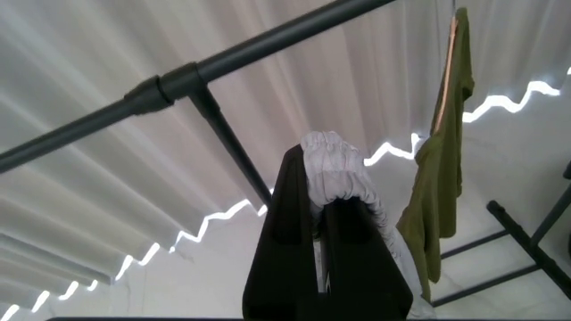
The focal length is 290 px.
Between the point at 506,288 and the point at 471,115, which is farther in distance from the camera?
the point at 471,115

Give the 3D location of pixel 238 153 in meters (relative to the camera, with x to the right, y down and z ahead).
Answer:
(-0.066, -0.012, 0.424)

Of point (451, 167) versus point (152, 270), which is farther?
point (152, 270)

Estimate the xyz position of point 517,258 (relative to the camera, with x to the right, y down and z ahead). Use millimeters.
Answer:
(870, 358, 1058)

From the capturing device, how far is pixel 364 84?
1.19 meters

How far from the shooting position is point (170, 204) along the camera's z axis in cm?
142.1

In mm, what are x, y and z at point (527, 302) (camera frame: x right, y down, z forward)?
(836, 483, 978)

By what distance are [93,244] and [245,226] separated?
77.1 centimetres

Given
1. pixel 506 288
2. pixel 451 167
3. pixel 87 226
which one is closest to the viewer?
pixel 451 167

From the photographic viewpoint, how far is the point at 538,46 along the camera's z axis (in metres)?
1.27

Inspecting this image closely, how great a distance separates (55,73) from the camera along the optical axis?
88.0 centimetres

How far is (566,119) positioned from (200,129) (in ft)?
5.52

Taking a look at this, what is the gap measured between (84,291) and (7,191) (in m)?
0.82

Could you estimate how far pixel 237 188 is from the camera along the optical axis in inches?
57.34

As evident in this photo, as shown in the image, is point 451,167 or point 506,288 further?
point 506,288

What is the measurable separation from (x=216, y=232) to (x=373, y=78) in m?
1.12

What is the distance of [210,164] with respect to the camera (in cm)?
130.4

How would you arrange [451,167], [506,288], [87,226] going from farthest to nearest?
[87,226] → [506,288] → [451,167]

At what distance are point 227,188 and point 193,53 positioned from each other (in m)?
0.70

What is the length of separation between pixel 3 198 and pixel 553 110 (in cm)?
247.5

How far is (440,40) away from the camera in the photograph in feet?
3.67

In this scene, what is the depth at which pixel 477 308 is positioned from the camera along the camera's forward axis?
1.01 metres

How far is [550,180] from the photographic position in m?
1.19
